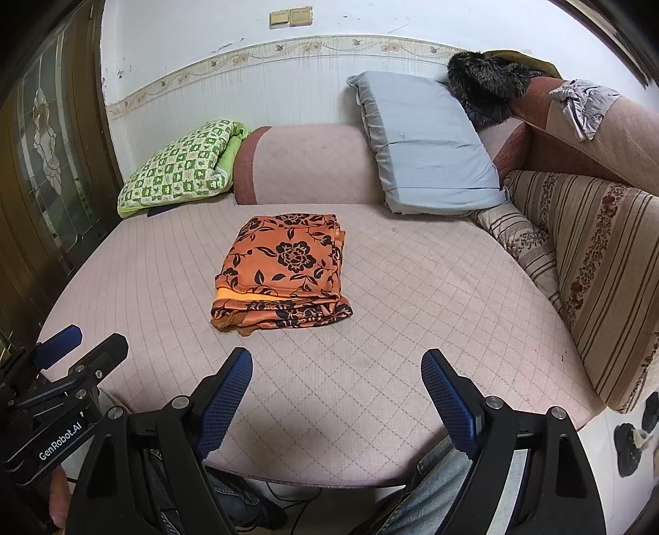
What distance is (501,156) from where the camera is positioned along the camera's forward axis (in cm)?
62.3

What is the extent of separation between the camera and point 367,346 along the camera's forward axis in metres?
0.386

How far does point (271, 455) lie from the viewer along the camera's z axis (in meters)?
0.265

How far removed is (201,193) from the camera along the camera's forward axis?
722mm

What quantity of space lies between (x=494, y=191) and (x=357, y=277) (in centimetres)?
51.0

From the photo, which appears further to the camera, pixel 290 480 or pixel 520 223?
pixel 520 223

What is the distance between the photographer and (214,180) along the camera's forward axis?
71.4cm

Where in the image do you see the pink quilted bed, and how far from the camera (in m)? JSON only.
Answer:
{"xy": [433, 296], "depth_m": 0.459}

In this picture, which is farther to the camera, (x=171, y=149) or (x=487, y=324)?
(x=171, y=149)

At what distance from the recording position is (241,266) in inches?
17.35

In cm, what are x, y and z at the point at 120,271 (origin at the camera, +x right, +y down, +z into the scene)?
(-59.4, -2.0, 53.0)

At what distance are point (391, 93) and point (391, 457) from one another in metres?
0.898

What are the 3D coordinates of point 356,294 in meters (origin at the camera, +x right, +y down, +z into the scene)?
(0.042, 0.029, 0.466)

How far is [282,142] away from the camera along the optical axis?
0.746 m

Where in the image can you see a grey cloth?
(584, 103)

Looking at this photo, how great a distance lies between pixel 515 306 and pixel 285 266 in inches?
18.39

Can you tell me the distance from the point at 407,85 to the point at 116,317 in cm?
105.6

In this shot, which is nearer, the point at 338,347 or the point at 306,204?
the point at 338,347

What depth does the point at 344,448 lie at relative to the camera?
273 millimetres
